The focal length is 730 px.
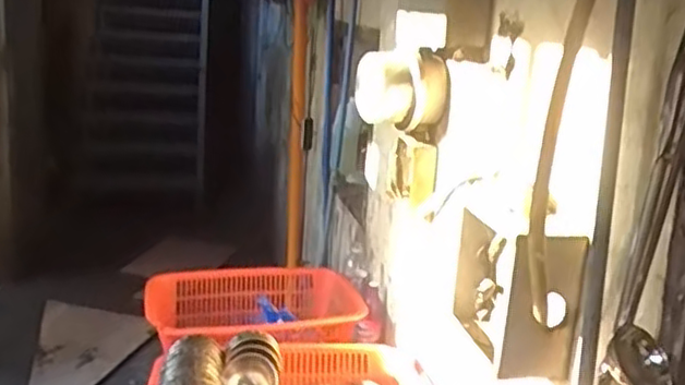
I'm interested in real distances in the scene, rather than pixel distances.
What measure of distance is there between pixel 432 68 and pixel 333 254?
124.2 centimetres

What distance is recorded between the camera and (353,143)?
8.007 feet

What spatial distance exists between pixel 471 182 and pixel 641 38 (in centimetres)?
55.3

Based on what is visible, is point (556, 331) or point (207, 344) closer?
point (556, 331)

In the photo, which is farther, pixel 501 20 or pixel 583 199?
pixel 501 20

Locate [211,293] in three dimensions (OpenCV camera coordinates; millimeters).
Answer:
(-347, 268, 1969)

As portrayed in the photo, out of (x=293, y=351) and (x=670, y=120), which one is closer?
(x=670, y=120)

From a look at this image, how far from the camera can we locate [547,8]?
3.477ft

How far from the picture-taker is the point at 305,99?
294.9 centimetres

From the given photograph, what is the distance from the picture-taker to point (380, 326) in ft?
5.981

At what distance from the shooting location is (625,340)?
759 millimetres

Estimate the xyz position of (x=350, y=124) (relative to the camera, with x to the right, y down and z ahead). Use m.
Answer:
(0.028, -0.229, 2.470)

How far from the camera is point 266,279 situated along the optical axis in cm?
208.9

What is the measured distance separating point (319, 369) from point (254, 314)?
0.486 metres

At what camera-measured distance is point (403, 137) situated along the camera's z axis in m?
1.527

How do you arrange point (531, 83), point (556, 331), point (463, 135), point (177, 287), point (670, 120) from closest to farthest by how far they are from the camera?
point (670, 120) < point (556, 331) < point (531, 83) < point (463, 135) < point (177, 287)

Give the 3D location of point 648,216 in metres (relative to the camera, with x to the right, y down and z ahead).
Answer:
(0.334, 0.026, 0.784)

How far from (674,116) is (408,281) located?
1042 millimetres

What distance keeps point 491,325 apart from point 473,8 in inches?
21.12

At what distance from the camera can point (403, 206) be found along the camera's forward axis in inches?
62.20

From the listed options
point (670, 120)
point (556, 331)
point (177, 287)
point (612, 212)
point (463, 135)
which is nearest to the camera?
point (670, 120)

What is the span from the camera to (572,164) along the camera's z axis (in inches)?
39.50

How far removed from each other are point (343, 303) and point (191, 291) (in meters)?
0.397
